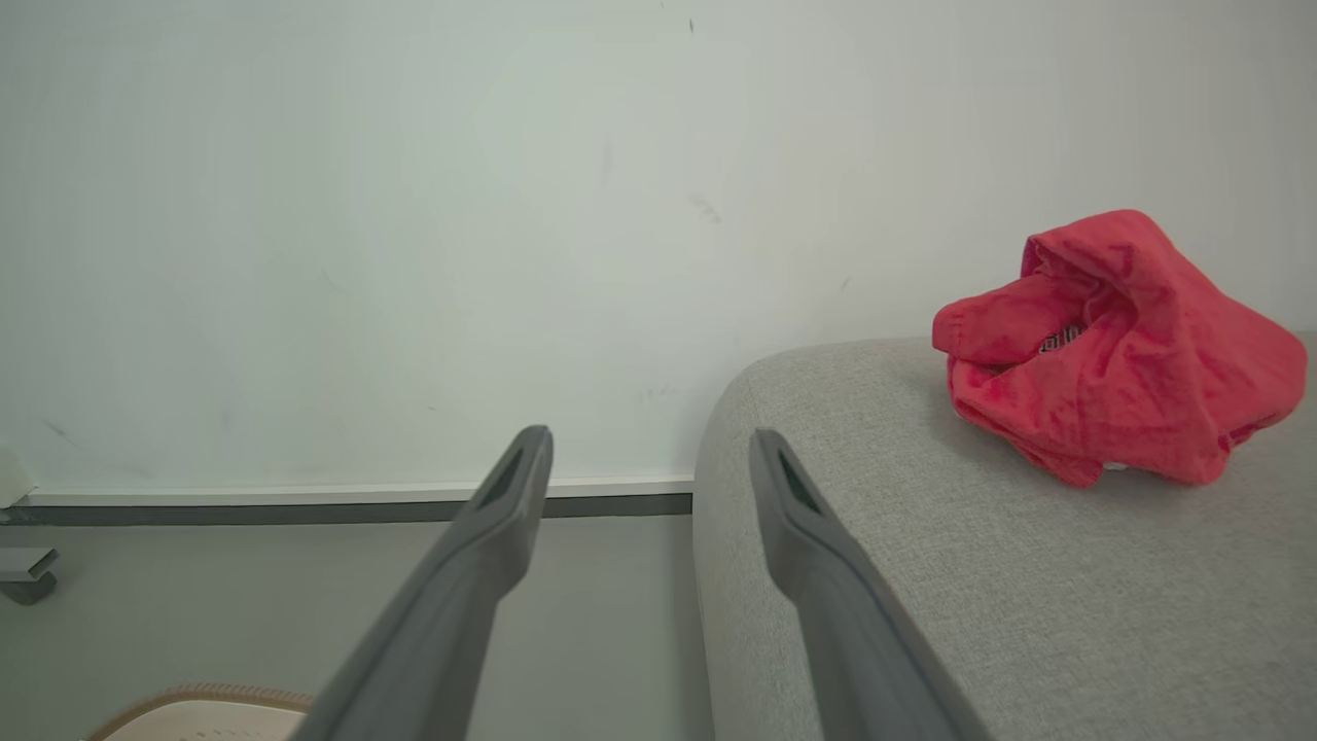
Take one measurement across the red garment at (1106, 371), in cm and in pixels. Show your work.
Physical size ≈ 11.5 cm
Edge pixels: (1034, 461), (1193, 266)
Size in pixels = sqrt((1193 - 1034)^2 + (461 - 266)^2) = 252 px
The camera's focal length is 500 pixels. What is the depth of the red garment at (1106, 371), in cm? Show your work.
Depth = focal length * physical size / size in pixels = 500 * 11.5 / 252 = 22.8 cm
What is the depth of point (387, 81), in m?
0.459
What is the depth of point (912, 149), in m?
0.494
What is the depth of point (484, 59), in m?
0.452
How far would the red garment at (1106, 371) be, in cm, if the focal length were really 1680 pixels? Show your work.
Depth = focal length * physical size / size in pixels = 1680 * 11.5 / 252 = 76.7 cm
